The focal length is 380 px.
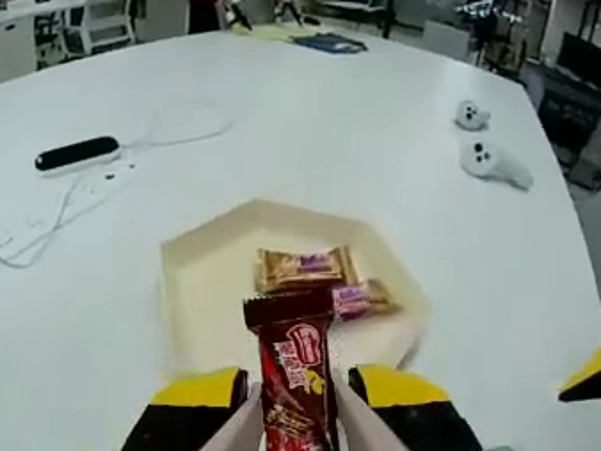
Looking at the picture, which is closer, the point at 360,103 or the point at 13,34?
the point at 360,103

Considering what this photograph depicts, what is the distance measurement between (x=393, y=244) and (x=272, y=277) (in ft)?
0.497

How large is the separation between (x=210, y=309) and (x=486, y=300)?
0.259m

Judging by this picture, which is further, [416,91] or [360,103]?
[416,91]

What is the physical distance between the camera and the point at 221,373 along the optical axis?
10.1cm

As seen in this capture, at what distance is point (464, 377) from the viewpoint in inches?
10.38

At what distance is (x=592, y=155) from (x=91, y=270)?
2.996 metres

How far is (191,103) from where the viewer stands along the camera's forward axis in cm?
62.2

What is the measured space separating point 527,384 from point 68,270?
0.407 m

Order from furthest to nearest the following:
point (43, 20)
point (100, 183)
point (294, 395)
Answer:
point (43, 20) > point (100, 183) > point (294, 395)

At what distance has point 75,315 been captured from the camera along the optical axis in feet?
0.829

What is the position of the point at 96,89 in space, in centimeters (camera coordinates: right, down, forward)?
(-40.5, -26.3, 63.3)

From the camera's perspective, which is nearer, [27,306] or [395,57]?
[27,306]

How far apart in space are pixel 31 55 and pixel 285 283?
8.966 ft

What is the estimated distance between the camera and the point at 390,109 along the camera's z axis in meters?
0.751

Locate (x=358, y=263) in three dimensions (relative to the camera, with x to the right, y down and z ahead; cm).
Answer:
(5.2, 3.5, 33.7)

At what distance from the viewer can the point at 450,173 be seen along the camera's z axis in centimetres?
55.2

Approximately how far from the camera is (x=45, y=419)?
7.11 inches

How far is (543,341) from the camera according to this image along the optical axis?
0.972 feet

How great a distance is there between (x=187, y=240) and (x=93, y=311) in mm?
100

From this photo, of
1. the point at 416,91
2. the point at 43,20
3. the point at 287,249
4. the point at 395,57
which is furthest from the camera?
the point at 43,20

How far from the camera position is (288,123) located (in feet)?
1.978

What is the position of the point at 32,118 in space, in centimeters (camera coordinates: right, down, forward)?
(-45.8, -17.4, 50.5)
